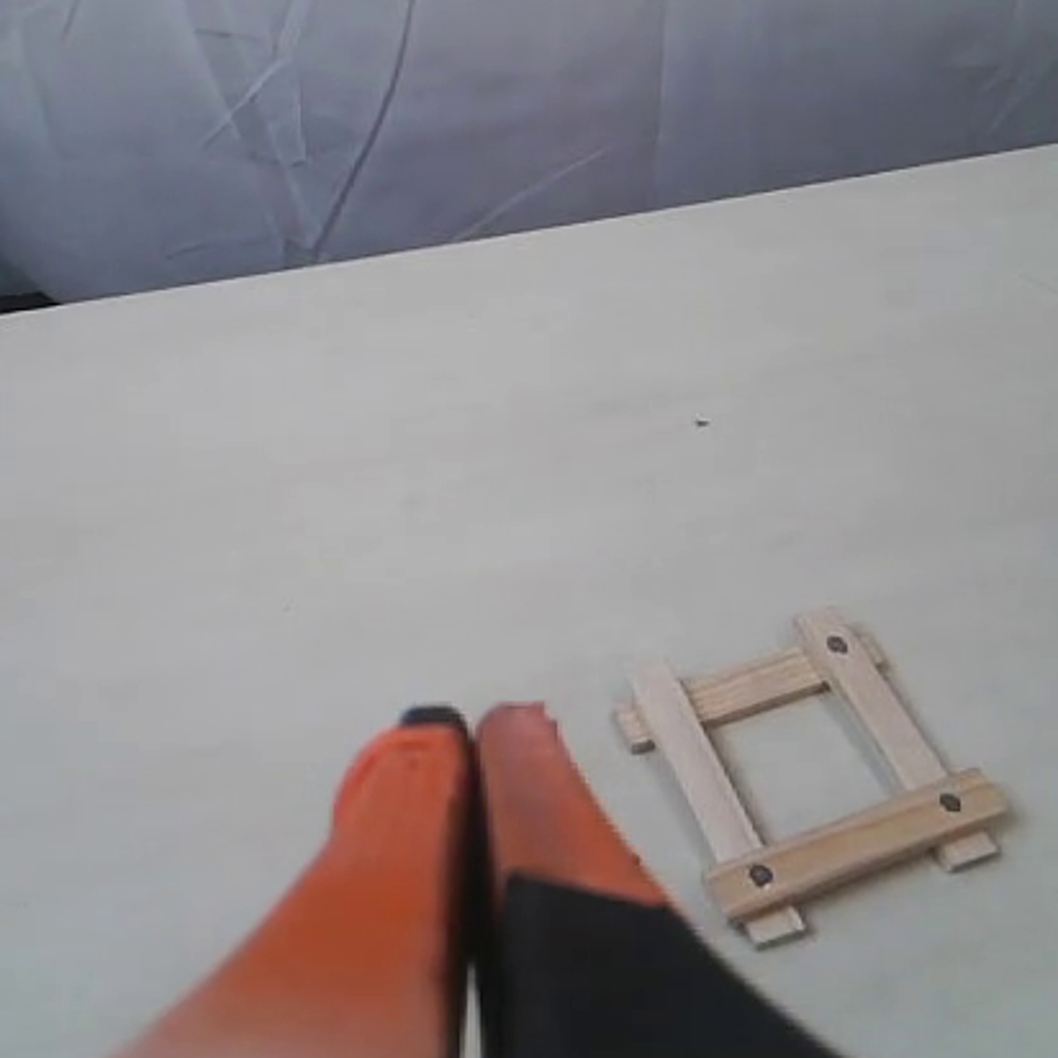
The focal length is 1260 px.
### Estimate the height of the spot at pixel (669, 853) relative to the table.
It's 0.00 m up.

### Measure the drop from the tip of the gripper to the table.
I'd estimate 0.30 m.

